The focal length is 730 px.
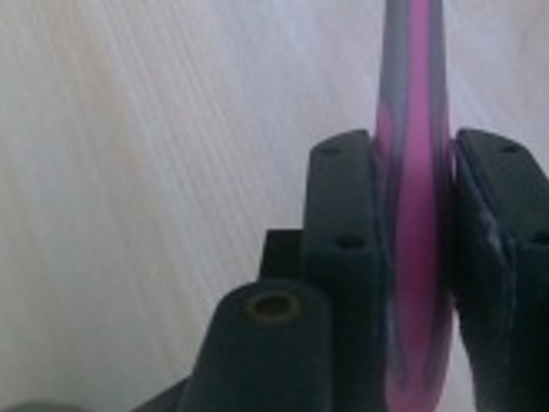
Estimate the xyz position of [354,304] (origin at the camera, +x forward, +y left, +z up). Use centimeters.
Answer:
(7.3, -0.8, -1.0)

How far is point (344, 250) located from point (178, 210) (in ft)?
0.390

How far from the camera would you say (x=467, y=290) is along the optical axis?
83 mm

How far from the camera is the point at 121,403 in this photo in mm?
180

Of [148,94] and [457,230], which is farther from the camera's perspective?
[148,94]

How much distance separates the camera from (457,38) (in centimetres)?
18.9

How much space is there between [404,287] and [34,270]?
4.86 inches

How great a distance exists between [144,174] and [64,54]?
40 mm

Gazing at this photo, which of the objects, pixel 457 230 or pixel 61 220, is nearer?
pixel 457 230

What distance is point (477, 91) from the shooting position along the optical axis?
187 mm

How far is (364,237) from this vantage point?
73mm

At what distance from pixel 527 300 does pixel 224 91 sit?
13.2 centimetres

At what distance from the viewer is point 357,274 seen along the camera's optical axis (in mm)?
72

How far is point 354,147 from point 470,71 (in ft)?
0.366

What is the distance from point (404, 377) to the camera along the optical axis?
0.309 feet

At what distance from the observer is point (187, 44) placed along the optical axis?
0.194 meters

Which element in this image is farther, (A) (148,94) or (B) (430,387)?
(A) (148,94)

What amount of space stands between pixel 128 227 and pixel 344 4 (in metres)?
0.082

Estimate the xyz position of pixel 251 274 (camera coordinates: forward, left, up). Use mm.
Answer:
(183, 5, -17)

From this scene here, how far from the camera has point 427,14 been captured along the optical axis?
0.261 feet

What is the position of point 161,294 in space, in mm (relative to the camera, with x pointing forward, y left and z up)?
(184, 27, -21)
